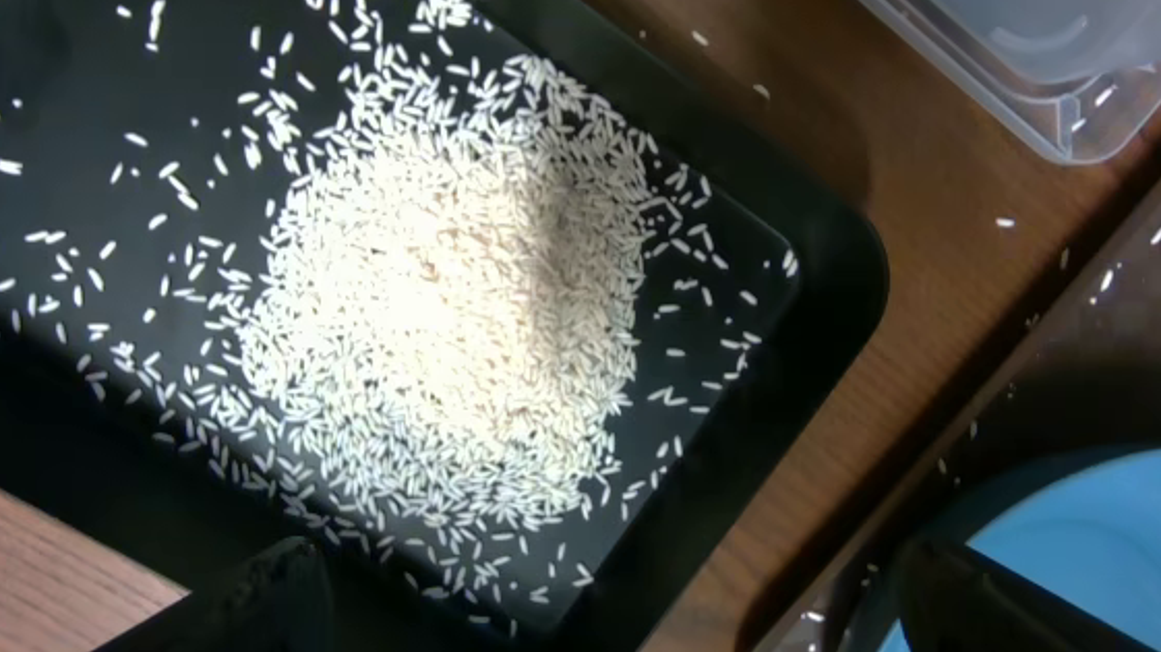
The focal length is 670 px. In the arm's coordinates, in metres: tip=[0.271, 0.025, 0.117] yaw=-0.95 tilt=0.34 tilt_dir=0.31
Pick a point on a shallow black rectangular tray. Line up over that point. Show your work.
Shallow black rectangular tray: at (65, 85)
Spot straight below the gripper: (562, 389)
Offset right in the picture ~ -0.144 m
Offset up in the picture ~ 0.091 m
Picture right, in the arm's axes = (cos(yaw), sin(yaw)) = (cos(-0.95), sin(-0.95)) = (0.582, -0.813)
Picture up, in the arm's axes = (-sin(yaw), cos(yaw)) = (0.813, 0.582)
Move = offset right * picture right + offset up * picture up = -0.144 * (0.582, -0.813) + 0.091 * (0.813, 0.582) = (-0.010, 0.170) m
Target = tip + move = (0.271, 0.025) + (-0.010, 0.170) = (0.261, 0.195) m
Length of the move = sqrt((-0.010)**2 + 0.170**2) = 0.170 m
Already lined up (within 0.02 m)? 0.170 >= 0.02, so no
